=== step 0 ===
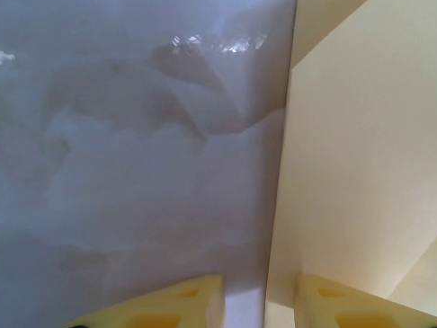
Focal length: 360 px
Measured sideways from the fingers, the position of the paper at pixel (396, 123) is 0.038 m to the right.
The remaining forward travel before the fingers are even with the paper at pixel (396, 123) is 0.024 m.
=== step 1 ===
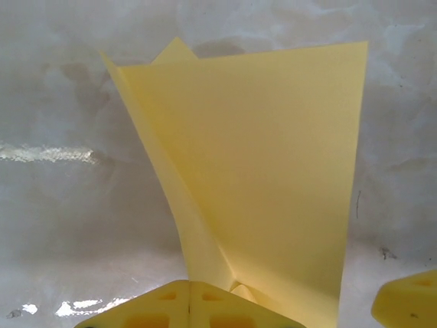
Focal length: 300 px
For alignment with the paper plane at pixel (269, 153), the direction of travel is right.
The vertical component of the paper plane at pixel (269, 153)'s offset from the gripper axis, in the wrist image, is 0.026 m up.
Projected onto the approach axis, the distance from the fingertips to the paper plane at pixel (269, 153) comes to 0.058 m.
